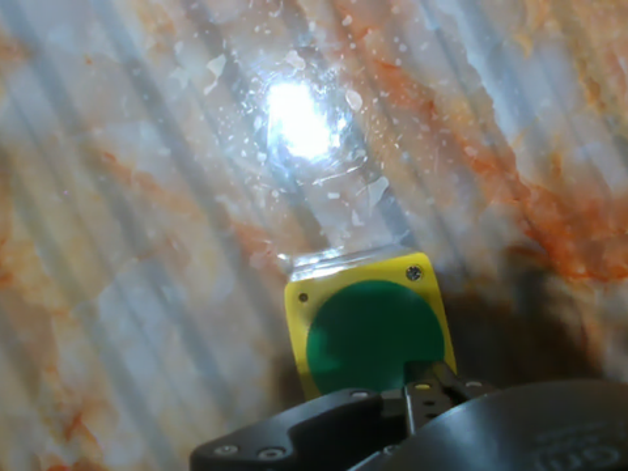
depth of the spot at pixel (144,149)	33.4 cm
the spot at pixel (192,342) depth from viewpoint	34.2 cm
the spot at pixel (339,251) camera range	34.0 cm
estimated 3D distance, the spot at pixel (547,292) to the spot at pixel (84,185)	27.2 cm
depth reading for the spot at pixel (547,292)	34.3 cm
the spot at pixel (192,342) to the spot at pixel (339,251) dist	9.9 cm
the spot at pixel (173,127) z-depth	33.4 cm
